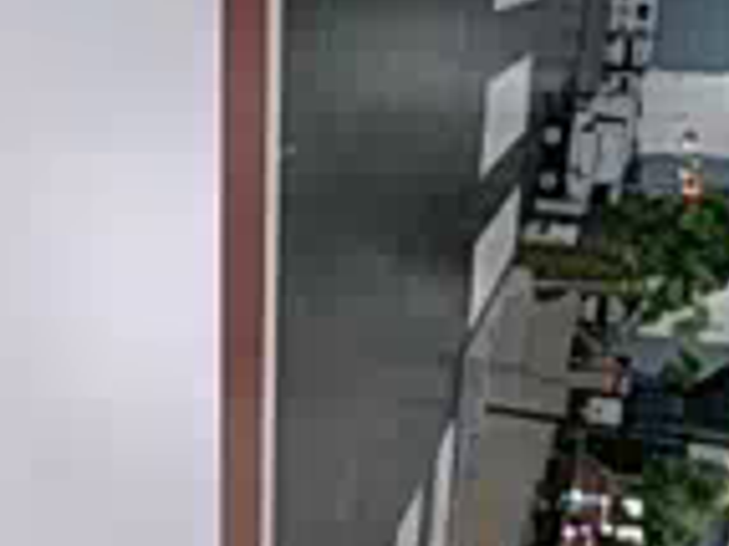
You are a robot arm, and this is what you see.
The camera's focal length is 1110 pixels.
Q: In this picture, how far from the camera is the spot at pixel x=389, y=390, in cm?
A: I'd estimate 491.2 cm.
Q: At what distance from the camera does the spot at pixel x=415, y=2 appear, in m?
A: The camera is 4.536 m from the spot at pixel x=415, y=2.
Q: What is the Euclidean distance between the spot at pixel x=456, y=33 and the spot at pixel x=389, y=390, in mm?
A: About 1770 mm apart.
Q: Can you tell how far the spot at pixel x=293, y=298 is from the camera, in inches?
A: Roughly 135.1 in from the viewpoint.
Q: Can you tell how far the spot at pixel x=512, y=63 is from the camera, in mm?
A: It's 7287 mm away.
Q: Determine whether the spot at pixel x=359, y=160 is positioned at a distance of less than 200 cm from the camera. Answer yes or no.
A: No
